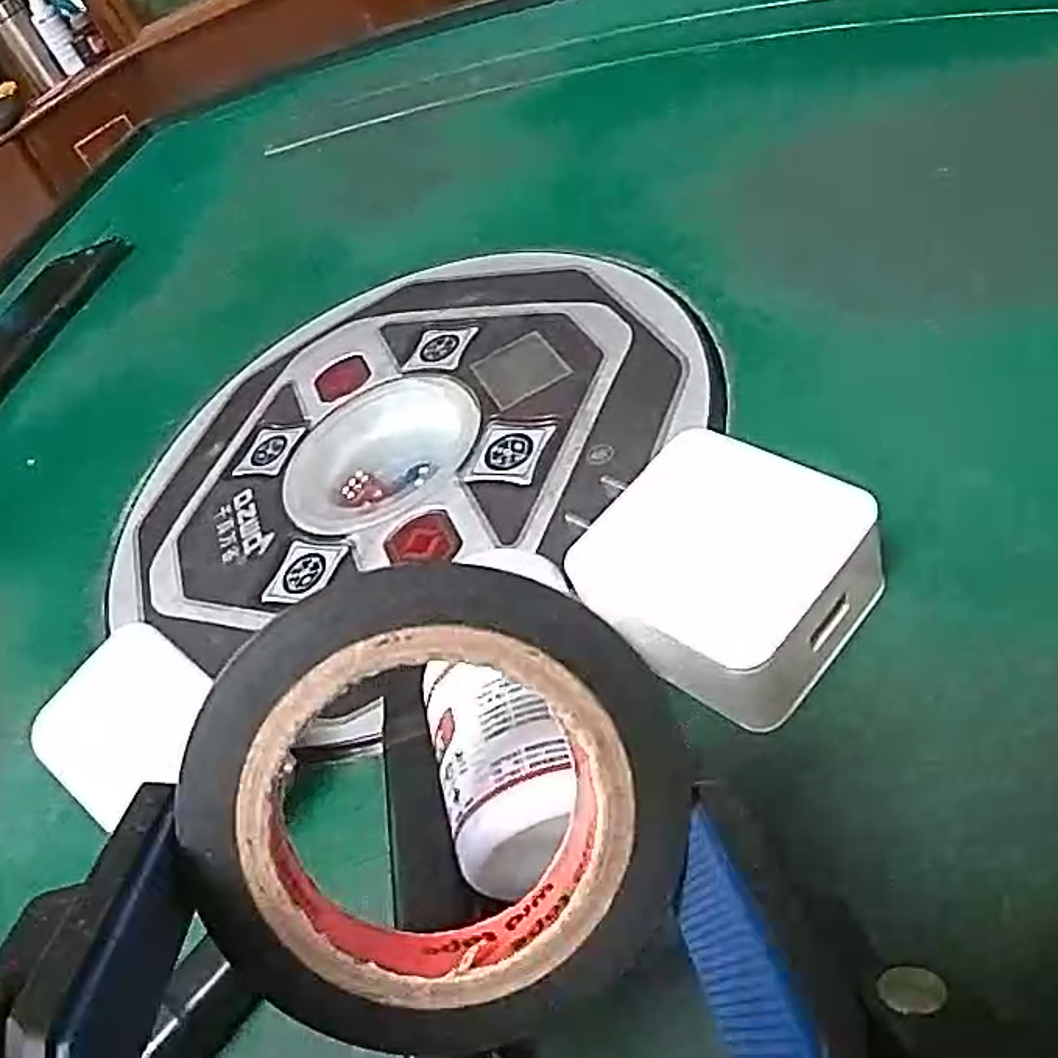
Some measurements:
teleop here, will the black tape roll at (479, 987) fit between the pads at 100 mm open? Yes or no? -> Yes.
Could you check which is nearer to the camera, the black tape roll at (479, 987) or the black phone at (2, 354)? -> The black tape roll.
